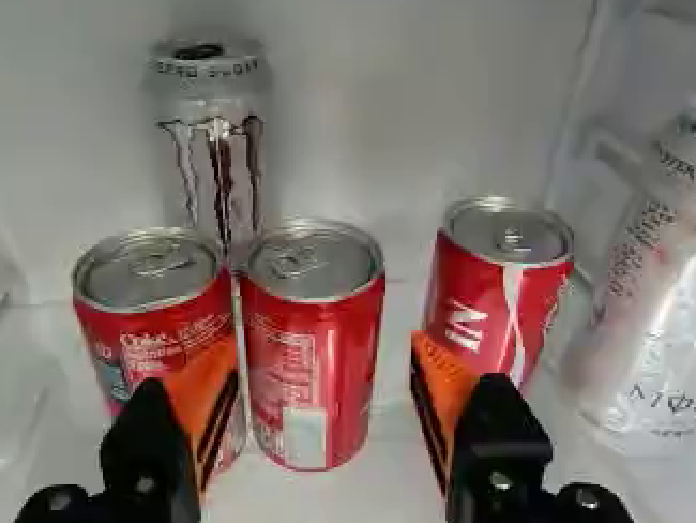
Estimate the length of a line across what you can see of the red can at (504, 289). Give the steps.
True size ~ 5.3 cm
Endpoints: (432, 264), (556, 307)
Size in the image = sqrt((556 - 432)**2 + (307 - 264)**2) = 131 px
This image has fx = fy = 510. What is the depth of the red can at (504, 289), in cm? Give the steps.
Distance = focal length * true size / size in the image = 510 * 5.3 / 131 = 20.6 cm
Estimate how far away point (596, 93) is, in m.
0.314
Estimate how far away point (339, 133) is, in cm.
31.7
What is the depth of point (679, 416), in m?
0.216
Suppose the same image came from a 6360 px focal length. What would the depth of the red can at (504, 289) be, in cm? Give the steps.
Distance = focal length * true size / size in the image = 6360 * 5.3 / 131 = 257.3 cm
